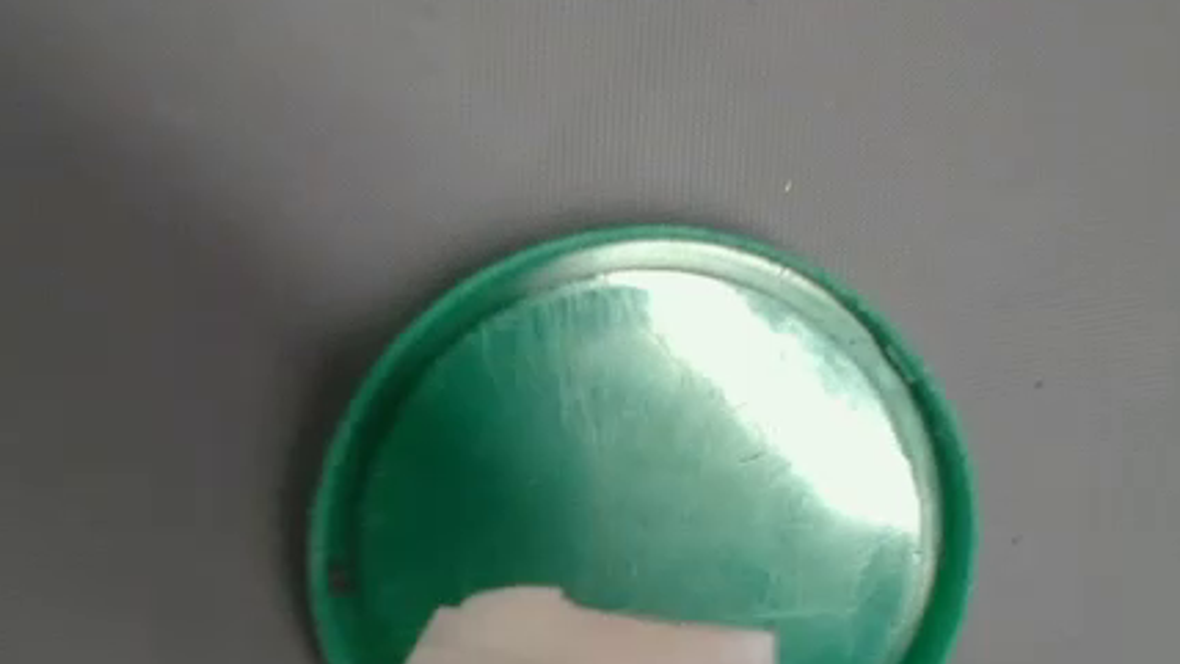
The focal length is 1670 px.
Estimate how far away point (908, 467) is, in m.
0.220
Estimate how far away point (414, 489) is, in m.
0.216
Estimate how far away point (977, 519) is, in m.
0.222
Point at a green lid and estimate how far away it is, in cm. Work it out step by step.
Position in the image: (660, 422)
Opposite edges: (319, 480), (973, 503)
Span in pixels = sqrt((973 - 319)^2 + (503 - 480)^2) = 654 px
Physical span ≈ 8.6 cm
Depth = focal length * physical span / span in pixels = 1670 * 8.6 / 654 = 22.0 cm
